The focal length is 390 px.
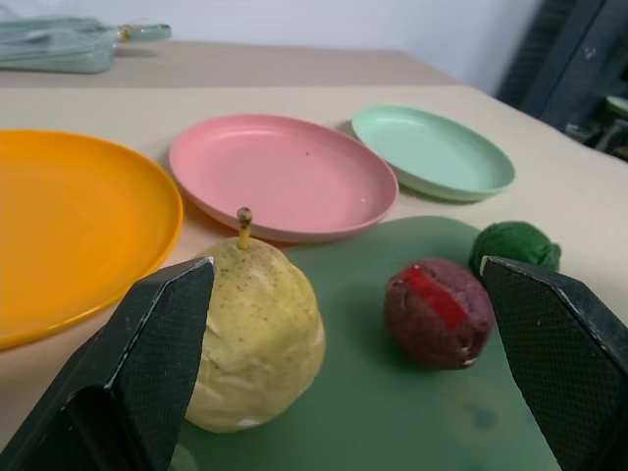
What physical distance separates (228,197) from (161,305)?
23.5 cm

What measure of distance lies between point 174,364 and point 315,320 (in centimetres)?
8.5

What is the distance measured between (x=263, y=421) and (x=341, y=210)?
0.664 feet

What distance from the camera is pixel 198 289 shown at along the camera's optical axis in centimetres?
8.8

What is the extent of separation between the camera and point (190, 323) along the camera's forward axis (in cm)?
8.3

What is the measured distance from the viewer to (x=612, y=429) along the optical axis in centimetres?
6.1

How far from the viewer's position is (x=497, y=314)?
0.094 meters

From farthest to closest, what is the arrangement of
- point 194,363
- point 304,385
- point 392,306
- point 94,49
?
point 94,49, point 392,306, point 304,385, point 194,363

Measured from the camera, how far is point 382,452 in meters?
0.176

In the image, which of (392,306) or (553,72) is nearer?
(392,306)

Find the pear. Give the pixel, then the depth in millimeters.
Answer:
(257, 339), 130 millimeters

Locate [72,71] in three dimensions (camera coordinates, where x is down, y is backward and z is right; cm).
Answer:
(-18.7, -43.2, -27.2)

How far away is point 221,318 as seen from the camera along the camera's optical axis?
5.00 inches

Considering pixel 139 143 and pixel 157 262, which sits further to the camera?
pixel 139 143

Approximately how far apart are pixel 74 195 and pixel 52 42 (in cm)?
29.1

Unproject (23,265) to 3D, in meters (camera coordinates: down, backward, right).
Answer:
(0.016, -0.213, -0.162)

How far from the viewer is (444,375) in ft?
0.707

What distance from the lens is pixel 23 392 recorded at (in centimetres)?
16.5
